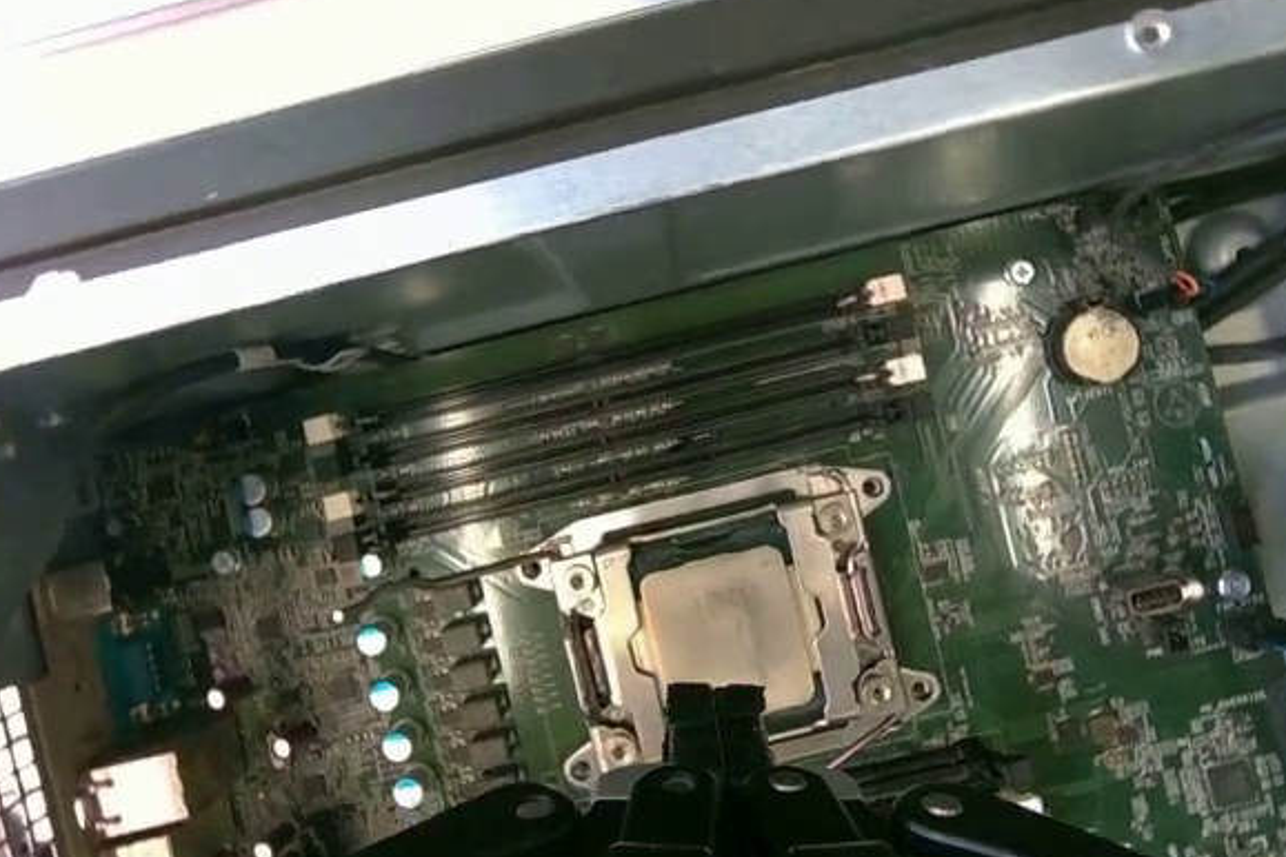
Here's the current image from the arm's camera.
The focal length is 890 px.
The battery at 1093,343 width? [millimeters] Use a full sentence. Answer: Side to side, the width of the battery at 1093,343 is about 24 mm.
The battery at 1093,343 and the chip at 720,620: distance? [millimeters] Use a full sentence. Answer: The segment joining the battery at 1093,343 and the chip at 720,620 has a length of 121 mm.
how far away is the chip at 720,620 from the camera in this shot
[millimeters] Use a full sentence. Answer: The camera sees the chip at 720,620 at a depth of 228 mm.
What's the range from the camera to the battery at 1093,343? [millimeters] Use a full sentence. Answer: Along the camera's viewing axis, the battery at 1093,343 is 229 mm out.
